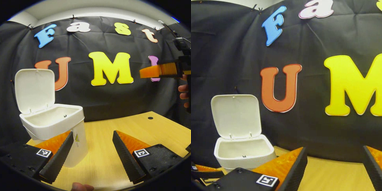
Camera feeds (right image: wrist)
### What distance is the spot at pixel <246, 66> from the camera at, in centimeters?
93.4

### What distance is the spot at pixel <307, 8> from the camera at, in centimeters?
63.6

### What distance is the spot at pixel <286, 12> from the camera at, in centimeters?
73.8

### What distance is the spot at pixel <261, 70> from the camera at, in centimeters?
84.2

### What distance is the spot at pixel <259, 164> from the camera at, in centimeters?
34.0

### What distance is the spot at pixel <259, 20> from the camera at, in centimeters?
89.5

